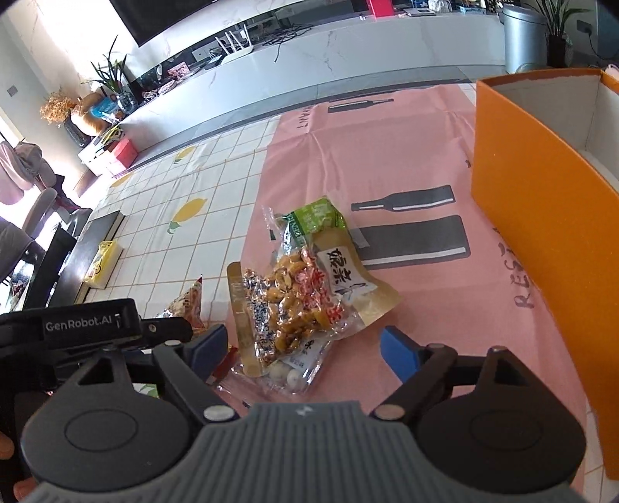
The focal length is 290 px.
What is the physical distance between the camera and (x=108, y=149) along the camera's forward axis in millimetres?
1572

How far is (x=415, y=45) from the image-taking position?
1111mm

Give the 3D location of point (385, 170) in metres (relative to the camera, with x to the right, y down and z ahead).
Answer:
(0.083, -0.095, 0.286)

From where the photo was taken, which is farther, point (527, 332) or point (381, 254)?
point (381, 254)

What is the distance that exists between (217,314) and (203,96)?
1.672 m

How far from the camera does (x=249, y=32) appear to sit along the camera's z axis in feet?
4.266

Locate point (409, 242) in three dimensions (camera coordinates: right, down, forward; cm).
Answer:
(8.6, -1.5, 23.1)

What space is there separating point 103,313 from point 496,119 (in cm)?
25.3

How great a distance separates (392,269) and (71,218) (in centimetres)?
194.0

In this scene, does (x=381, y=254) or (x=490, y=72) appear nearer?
(x=381, y=254)

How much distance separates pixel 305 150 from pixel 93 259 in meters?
0.372

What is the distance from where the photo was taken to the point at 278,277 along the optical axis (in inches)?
7.94

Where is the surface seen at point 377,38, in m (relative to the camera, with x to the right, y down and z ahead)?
(0.360, -1.126, 1.122)

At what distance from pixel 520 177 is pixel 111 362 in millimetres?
232

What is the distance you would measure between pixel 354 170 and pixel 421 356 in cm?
24.6

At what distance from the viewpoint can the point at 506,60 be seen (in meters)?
0.970

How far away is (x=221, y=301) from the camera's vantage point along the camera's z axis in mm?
262

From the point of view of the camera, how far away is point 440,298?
0.644ft

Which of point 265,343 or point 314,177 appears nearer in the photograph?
point 265,343

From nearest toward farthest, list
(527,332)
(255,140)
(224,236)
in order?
(527,332), (224,236), (255,140)

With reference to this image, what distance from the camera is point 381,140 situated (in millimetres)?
311

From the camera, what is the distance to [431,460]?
0.039 meters

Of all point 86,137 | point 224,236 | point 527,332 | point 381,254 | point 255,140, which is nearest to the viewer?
point 527,332
